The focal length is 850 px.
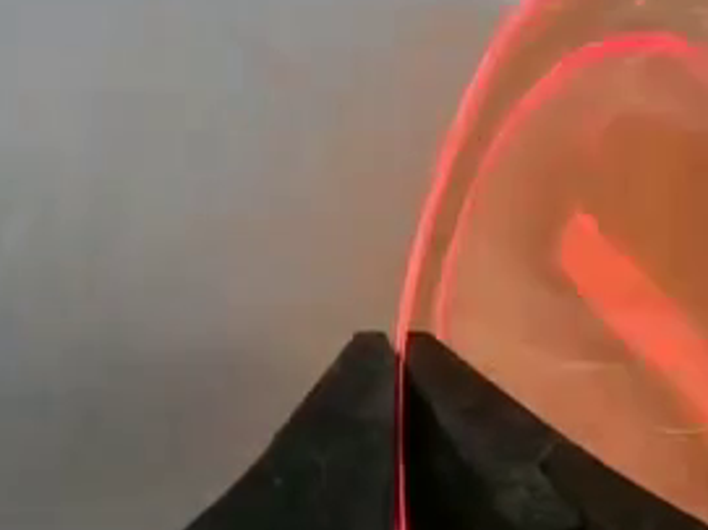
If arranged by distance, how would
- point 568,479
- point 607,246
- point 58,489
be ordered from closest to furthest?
point 568,479 → point 58,489 → point 607,246

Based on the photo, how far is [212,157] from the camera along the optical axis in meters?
0.122

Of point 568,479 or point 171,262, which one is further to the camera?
point 171,262

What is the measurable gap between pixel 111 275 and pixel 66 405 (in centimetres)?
1.8

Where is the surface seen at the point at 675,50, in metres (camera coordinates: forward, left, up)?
(0.185, -0.070, 0.047)

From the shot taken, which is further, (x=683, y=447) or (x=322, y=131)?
(x=683, y=447)

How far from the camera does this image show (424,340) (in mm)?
101

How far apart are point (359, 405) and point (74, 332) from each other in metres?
0.048

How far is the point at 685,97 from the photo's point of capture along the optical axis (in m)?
0.186

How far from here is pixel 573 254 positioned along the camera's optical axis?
16.4 cm

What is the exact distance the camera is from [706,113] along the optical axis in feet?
0.622

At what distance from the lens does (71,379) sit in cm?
10.9

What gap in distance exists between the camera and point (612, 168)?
0.563ft

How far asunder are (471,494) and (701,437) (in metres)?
0.129

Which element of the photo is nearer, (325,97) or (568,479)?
(568,479)

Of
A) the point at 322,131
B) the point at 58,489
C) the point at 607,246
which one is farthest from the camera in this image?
the point at 607,246

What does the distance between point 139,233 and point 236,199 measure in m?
0.016

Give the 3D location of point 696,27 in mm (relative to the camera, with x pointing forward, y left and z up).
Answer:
(190, -76, 53)

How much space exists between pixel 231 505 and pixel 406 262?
0.082 m

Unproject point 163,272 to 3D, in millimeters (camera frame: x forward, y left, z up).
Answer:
(118, 27, -1)

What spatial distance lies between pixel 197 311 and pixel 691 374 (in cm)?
11.1

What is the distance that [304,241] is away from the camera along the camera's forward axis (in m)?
0.131

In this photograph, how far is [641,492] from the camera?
66mm
